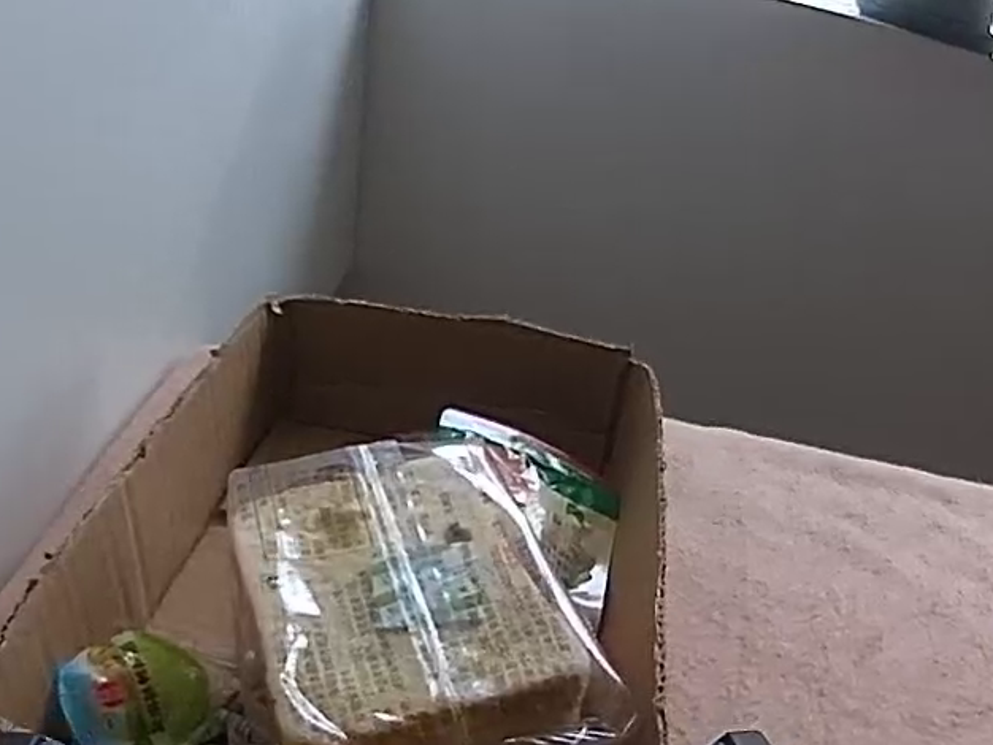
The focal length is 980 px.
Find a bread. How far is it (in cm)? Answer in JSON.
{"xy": [414, 642], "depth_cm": 24.2}
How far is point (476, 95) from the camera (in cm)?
79.3
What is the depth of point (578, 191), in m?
0.820
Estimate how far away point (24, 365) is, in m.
0.344
